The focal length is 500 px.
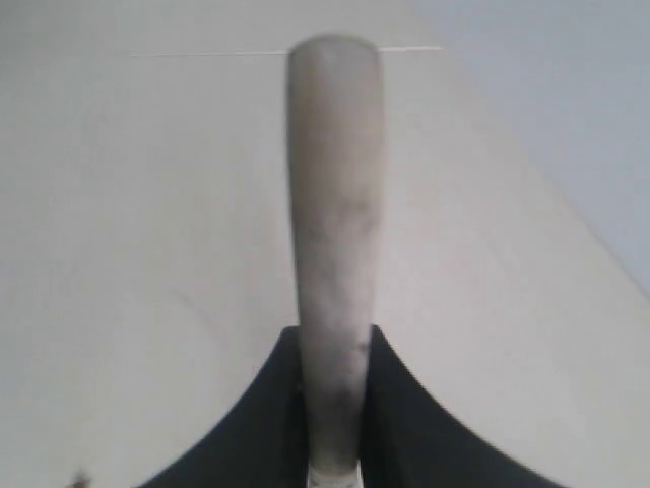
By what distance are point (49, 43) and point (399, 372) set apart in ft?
2.144

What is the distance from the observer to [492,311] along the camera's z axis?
1.251 ft

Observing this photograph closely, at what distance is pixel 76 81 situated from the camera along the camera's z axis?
0.546 metres

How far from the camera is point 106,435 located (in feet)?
0.975

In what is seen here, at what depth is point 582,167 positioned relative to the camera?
0.457 meters

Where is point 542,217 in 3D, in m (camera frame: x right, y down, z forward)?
(0.200, -0.007, 0.460)

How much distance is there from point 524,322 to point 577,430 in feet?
0.263

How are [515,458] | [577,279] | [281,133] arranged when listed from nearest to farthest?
1. [515,458]
2. [577,279]
3. [281,133]

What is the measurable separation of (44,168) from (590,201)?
487mm

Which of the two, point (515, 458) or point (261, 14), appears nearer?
point (515, 458)

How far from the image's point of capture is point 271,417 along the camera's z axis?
0.080m

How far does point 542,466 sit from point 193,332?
0.780 feet

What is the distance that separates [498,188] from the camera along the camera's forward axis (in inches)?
18.94

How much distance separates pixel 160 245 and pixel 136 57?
0.986 feet

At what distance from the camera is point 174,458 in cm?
29.2

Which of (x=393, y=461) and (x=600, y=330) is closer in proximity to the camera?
(x=393, y=461)

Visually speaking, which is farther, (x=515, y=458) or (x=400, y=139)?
(x=400, y=139)

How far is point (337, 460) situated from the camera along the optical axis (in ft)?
0.323

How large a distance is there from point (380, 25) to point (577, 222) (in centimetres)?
39.8

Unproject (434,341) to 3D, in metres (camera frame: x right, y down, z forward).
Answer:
(0.079, 0.083, 0.359)

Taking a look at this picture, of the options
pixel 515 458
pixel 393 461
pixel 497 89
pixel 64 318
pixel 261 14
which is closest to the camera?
pixel 393 461

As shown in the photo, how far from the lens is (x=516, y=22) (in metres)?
0.535

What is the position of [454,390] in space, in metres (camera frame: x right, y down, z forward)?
(0.087, 0.111, 0.334)
